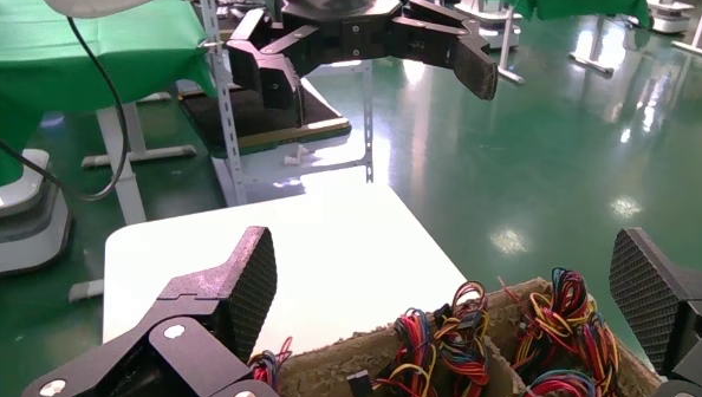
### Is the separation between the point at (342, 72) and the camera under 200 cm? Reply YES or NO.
NO

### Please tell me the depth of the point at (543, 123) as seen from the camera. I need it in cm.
276.7 cm

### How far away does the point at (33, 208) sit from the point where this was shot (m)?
1.770 m

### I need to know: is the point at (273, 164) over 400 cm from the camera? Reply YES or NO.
NO

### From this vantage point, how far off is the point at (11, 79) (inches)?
49.6 in

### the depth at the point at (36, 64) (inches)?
49.2 in

